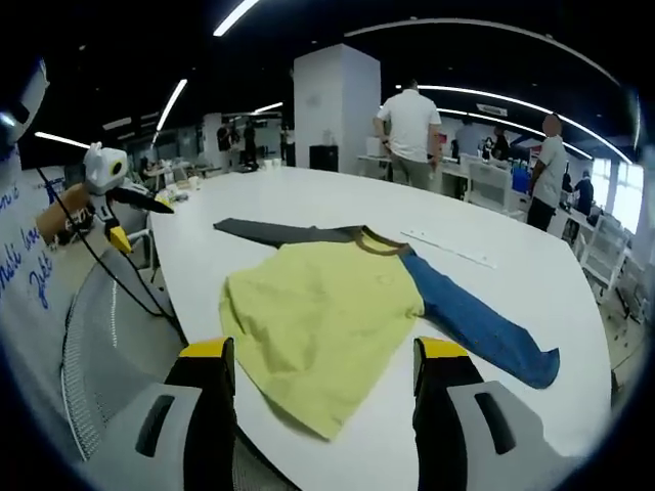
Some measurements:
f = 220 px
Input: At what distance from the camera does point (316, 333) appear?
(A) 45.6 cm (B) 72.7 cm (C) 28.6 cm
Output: C
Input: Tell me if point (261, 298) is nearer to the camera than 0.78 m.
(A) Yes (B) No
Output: A
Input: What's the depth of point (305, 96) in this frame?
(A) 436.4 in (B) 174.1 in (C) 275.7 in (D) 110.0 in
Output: D
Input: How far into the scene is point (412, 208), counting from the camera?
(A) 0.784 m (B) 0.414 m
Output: A
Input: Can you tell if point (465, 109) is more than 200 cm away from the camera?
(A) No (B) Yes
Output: B
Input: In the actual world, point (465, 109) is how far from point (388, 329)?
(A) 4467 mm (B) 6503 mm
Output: B
